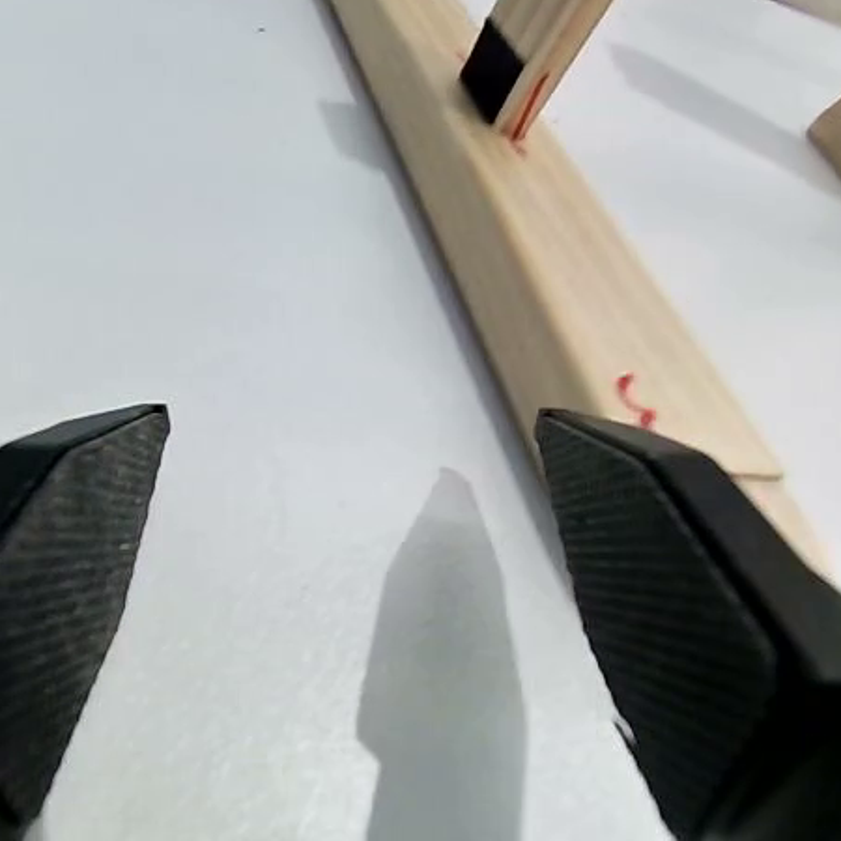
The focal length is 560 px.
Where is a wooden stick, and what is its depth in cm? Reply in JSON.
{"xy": [578, 331], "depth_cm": 11.0}
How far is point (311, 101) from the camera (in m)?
0.169
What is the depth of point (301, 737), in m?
0.080
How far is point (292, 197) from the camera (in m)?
0.143
